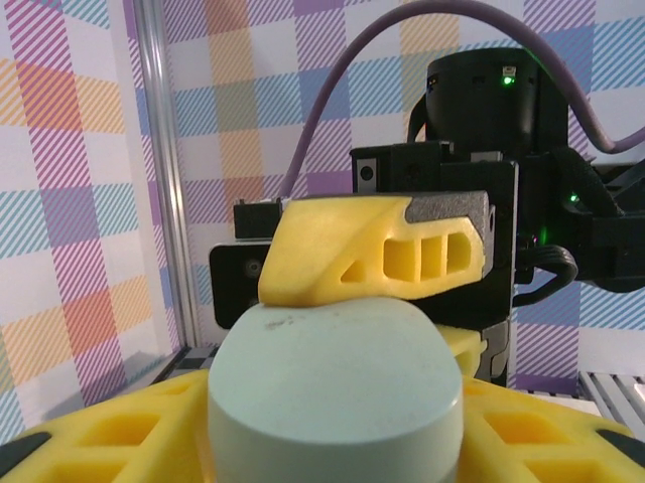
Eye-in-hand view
Seen from the camera, of point (75,314) and point (400,179) the further one is point (75,314).
Seen from the camera, of point (52,26) and point (156,461) the further one is point (52,26).
Seen from the camera, of point (577,227) and point (214,412) the further one is point (577,227).
From where the picture was taken, point (264,48) is about 70.1 centimeters away.
In the real scene, point (577,227) and point (264,48) are separated by 64.6 centimeters, point to point.
